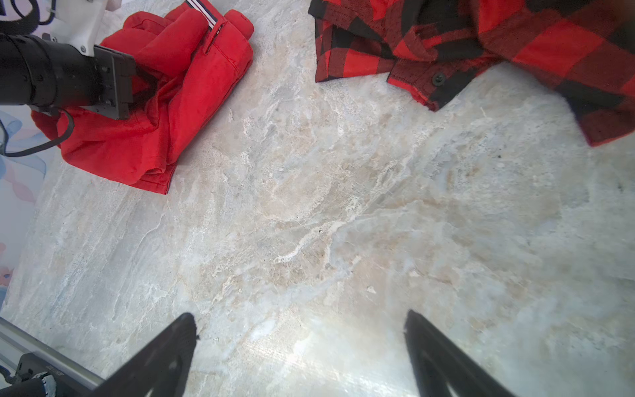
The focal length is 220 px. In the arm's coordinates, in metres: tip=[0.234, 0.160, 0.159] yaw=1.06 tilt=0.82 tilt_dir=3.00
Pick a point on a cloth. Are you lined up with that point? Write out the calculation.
Cloth: pixel (435, 42)
Going straight down, the gripper lands at: (353, 290)
Offset right in the picture ≈ 0.099 m
Offset up in the picture ≈ 0.217 m
Picture right, in the arm's axes = (cos(yaw), sin(yaw)) = (cos(1.06), sin(1.06)) = (0.489, 0.872)
Picture up, in the arm's axes = (-sin(yaw), cos(yaw)) = (-0.872, 0.489)
Move = offset right · picture right + offset up · picture up = 0.099 · (0.489, 0.872) + 0.217 · (-0.872, 0.489) = (-0.141, 0.192) m
New position = tip + move = (0.234, 0.160) + (-0.141, 0.192) = (0.093, 0.352) m
Distance to move = √((-0.141)² + 0.192²) = 0.238 m
Lined up (within 0.02 m)? 0.238 ≥ 0.02, so no
